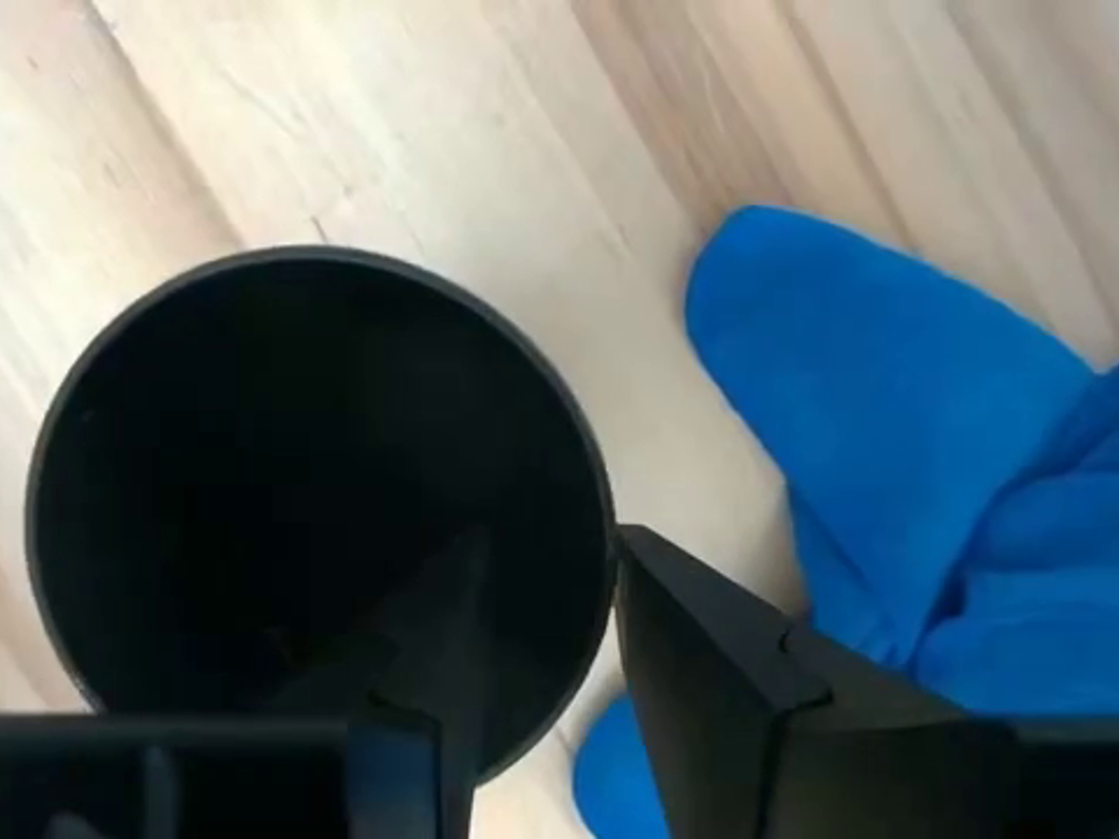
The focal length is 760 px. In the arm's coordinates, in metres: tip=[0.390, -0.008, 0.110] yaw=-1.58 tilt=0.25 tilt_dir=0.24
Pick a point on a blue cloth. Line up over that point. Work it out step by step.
Blue cloth: at (1017, 527)
Going straight down, the gripper lands at: (554, 442)
Gap right in the image ≈ 0.127 m
Gap up in the image ≈ -0.021 m
Image right, in the arm's axes = (cos(yaw), sin(yaw)) = (cos(-1.58), sin(-1.58)) = (-0.009, -1.000)
Image up, in the arm's axes = (-sin(yaw), cos(yaw)) = (1.000, -0.009)
Move = gap right × image right + gap up × image up = 0.127 × (-0.009, -1.000) + (-0.021) × (1.000, -0.009) = (-0.022, -0.127) m
Target = tip + move = (0.390, -0.008) + (-0.022, -0.127) = (0.368, -0.135) m
Length of the move = √((-0.022)² + (-0.127)²) = 0.129 m
Already lined up (within 0.02 m)? 0.129 ≥ 0.02, so no
